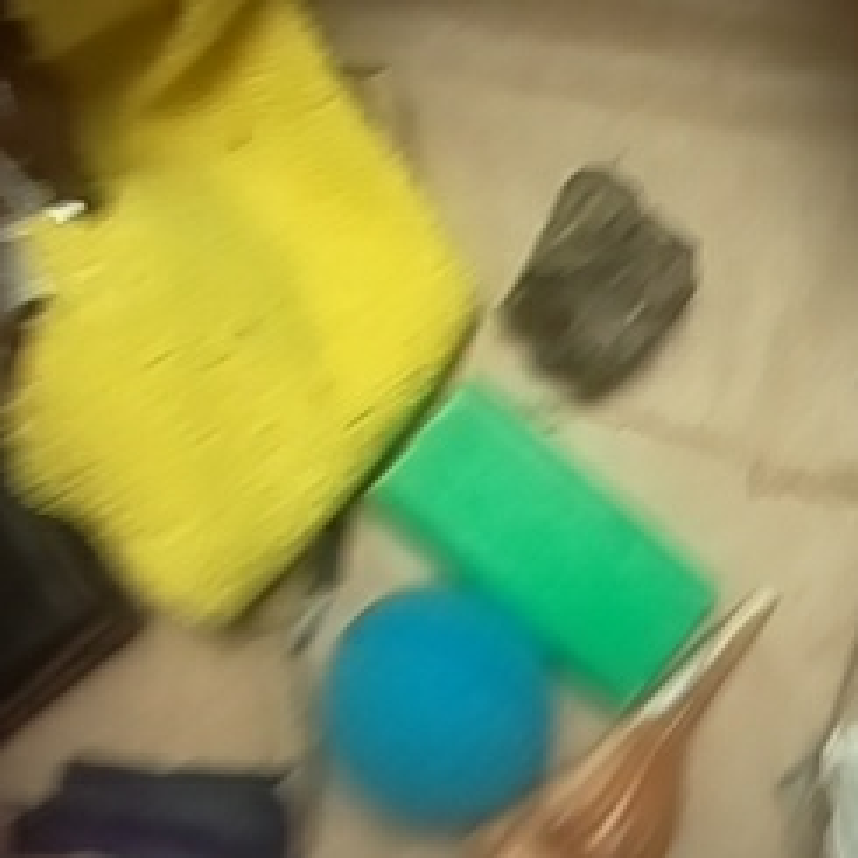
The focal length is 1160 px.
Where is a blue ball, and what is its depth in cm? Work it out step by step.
Location: (439, 688)
Opposite edges: (437, 590), (437, 828)
Size in pixels = 828 − 590 = 238 px
True size ≈ 4.0 cm
Depth = focal length × true size ÷ size in pixels = 1160 × 4.0 ÷ 238 = 19.5 cm
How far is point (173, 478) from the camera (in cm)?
19.2
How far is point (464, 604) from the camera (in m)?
0.200
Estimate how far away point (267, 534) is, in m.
0.202
